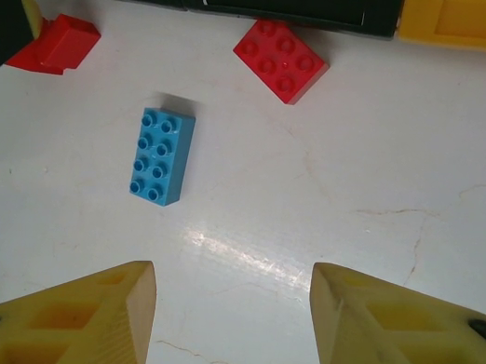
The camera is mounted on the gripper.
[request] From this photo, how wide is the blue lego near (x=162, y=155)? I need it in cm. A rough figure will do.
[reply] Approximately 4 centimeters
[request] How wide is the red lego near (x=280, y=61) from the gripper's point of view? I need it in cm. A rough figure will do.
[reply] Approximately 3 centimeters
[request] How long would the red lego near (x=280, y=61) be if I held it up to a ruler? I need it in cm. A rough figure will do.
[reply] Approximately 5 centimeters
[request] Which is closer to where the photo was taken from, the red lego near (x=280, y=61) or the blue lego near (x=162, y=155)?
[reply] The red lego
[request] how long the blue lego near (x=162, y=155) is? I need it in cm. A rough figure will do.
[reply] Approximately 6 centimeters
